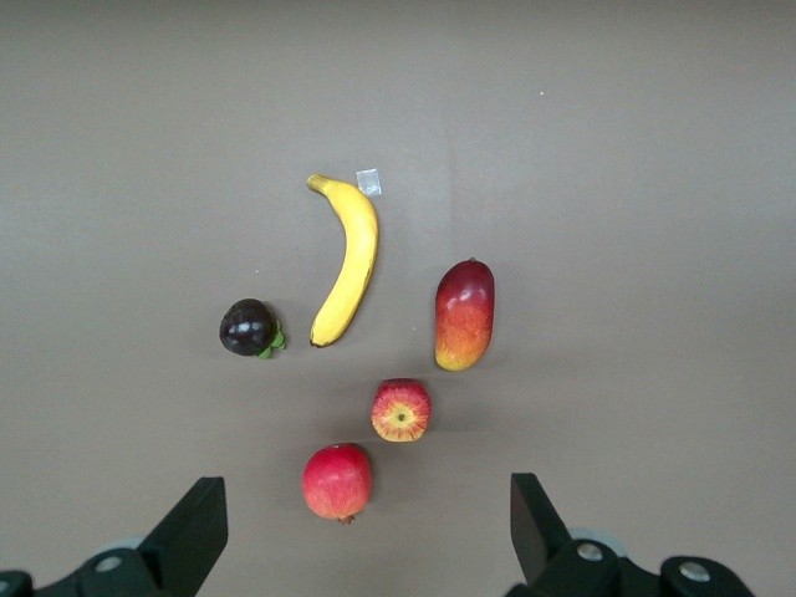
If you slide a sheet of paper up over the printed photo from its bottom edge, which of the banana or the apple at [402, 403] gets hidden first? The apple
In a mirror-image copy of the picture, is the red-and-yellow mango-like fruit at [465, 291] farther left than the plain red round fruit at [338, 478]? Yes
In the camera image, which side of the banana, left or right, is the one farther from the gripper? Left
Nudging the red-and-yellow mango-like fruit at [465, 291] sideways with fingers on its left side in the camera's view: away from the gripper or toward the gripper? Away from the gripper
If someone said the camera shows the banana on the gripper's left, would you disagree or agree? Agree
